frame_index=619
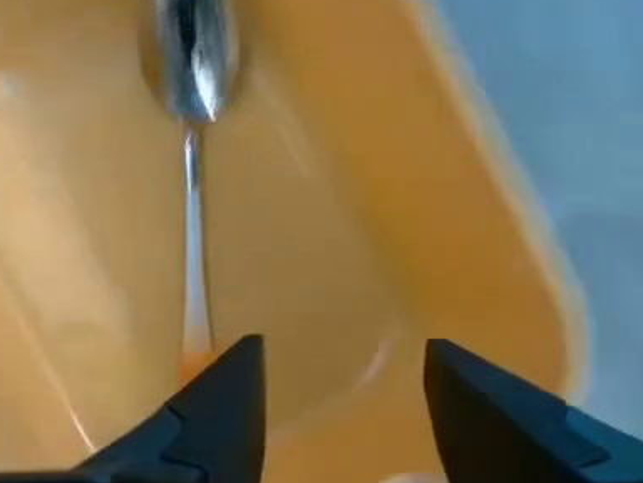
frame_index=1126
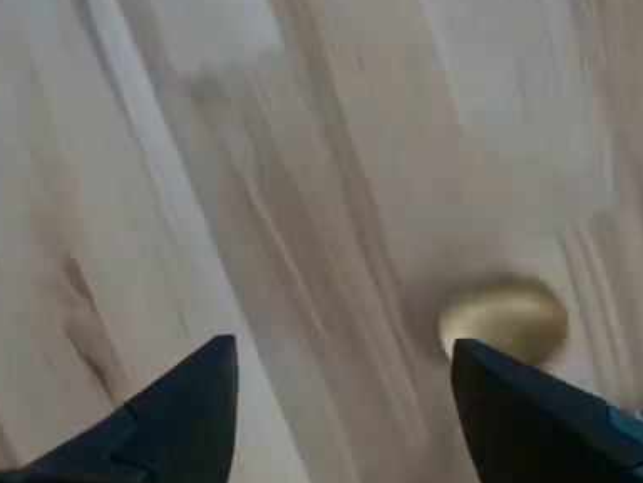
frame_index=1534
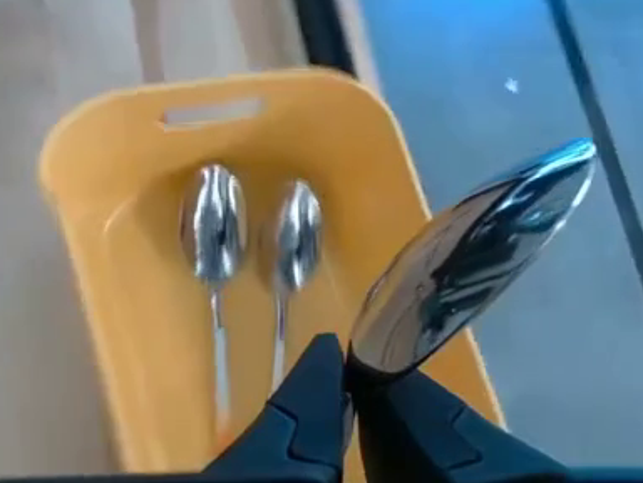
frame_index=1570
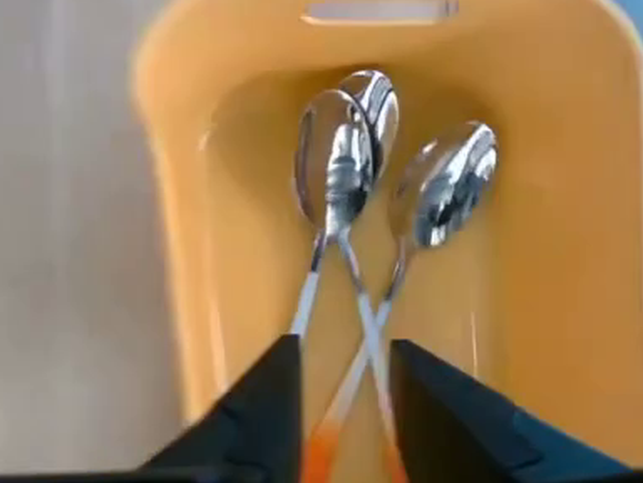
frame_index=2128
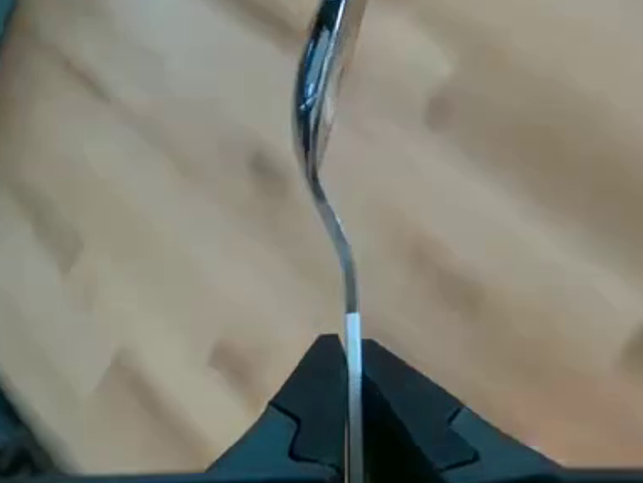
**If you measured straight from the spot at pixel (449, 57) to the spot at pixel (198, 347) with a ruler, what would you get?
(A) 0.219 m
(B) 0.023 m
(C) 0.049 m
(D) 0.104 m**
(A)

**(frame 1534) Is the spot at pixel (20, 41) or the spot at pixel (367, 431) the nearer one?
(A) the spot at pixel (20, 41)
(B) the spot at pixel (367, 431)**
(B)

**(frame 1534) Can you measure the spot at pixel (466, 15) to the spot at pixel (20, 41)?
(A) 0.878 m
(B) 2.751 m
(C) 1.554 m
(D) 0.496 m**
(C)

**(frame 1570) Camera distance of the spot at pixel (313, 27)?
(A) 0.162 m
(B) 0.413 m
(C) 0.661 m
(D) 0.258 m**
(A)

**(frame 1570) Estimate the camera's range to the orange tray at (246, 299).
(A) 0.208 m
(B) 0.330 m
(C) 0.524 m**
(A)

